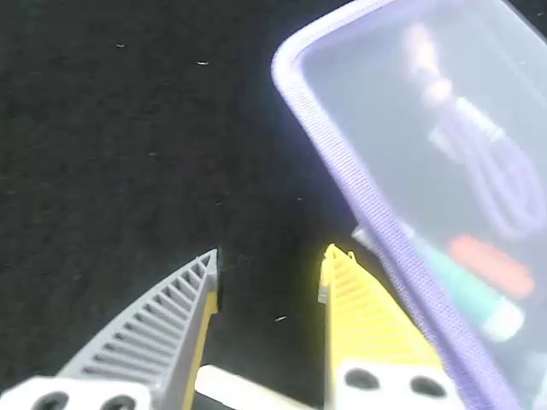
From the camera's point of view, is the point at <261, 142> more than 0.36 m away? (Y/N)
N
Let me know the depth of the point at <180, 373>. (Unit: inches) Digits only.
3.4
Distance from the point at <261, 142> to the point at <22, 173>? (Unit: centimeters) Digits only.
12.4
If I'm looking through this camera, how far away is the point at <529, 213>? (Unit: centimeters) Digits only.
20.8
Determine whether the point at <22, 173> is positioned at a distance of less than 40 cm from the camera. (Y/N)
Y
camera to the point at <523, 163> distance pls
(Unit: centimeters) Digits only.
21.6
